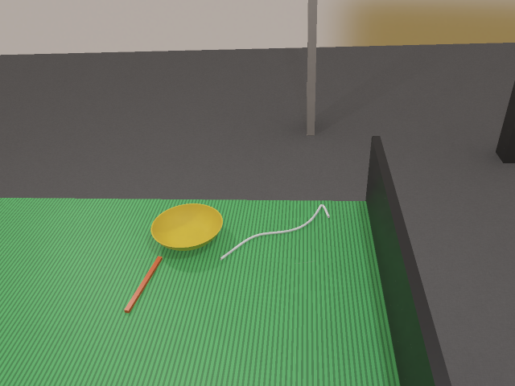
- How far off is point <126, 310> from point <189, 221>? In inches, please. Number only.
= 12
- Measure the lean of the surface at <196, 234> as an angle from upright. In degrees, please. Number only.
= 90
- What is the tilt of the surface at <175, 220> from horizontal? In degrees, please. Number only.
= 40
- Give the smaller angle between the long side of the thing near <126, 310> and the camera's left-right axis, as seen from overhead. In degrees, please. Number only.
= 76
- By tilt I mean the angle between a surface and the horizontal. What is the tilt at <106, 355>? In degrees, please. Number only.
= 0
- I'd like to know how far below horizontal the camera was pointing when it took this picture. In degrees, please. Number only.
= 34
